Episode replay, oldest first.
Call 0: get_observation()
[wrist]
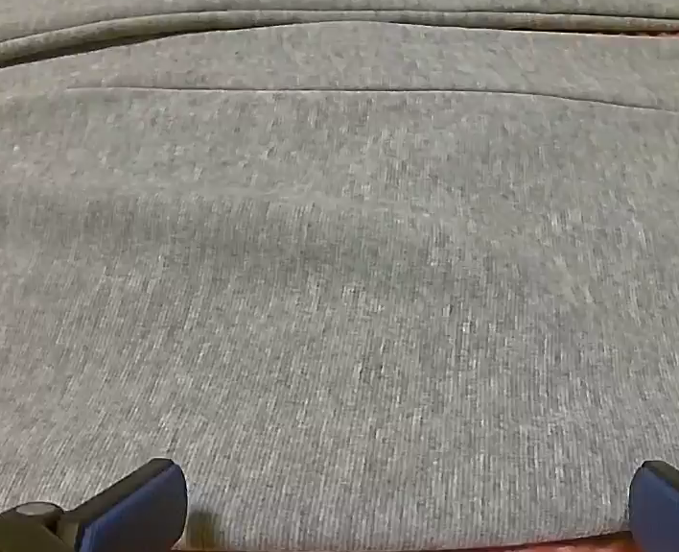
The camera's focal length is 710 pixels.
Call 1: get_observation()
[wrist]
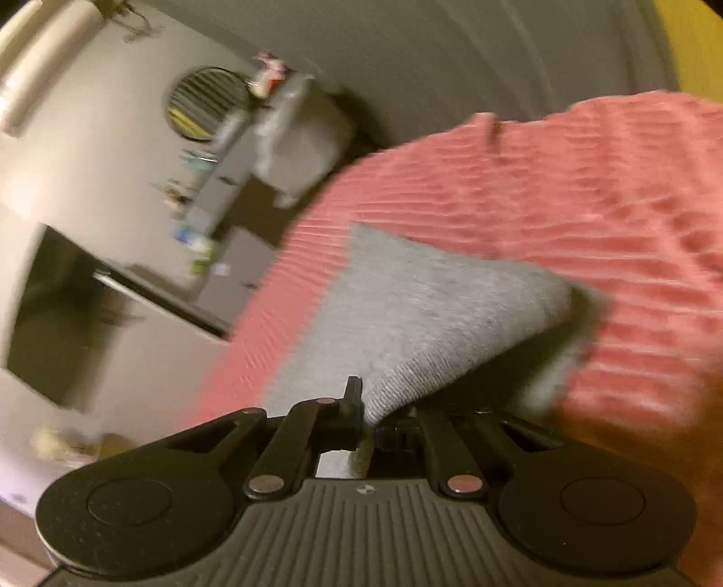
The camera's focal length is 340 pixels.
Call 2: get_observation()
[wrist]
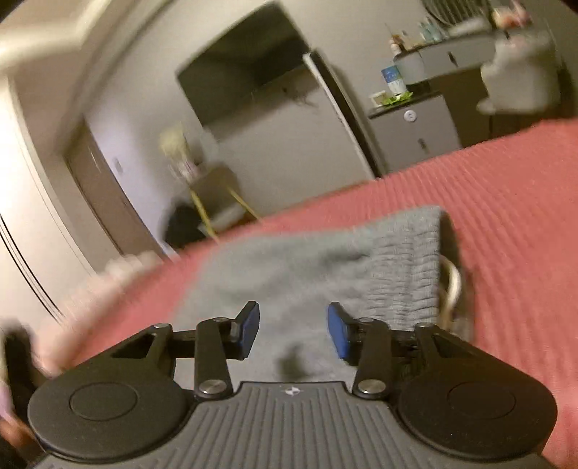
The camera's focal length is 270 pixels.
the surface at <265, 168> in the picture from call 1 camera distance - 116.2 centimetres
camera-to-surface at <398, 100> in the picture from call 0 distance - 27.5 centimetres
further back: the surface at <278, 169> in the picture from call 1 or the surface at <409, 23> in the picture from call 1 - the surface at <278, 169> in the picture from call 1
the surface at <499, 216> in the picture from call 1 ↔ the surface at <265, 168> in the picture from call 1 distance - 113.8 centimetres
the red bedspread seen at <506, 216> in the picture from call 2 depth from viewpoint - 23.0 centimetres
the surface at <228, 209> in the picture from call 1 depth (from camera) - 131.9 centimetres
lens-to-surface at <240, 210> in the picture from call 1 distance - 134.7 centimetres
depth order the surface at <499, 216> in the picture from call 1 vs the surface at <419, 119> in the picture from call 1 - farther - the surface at <419, 119> in the picture from call 1
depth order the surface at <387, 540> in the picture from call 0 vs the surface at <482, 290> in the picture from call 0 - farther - the surface at <482, 290> in the picture from call 0
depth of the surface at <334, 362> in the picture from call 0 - 19.4 centimetres
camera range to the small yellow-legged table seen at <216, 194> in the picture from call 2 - 212.6 centimetres
